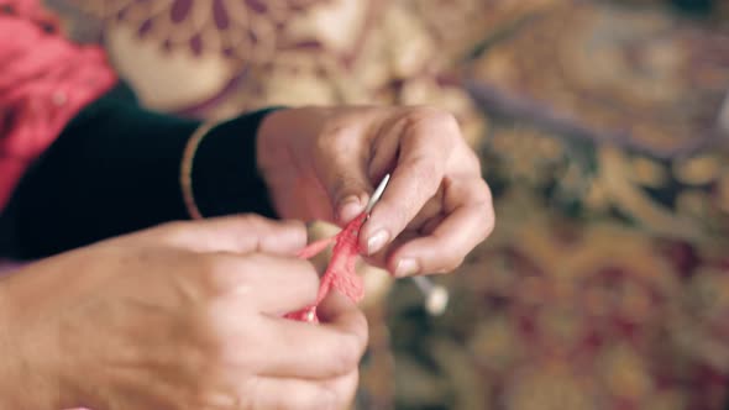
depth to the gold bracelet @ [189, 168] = 39.8 centimeters
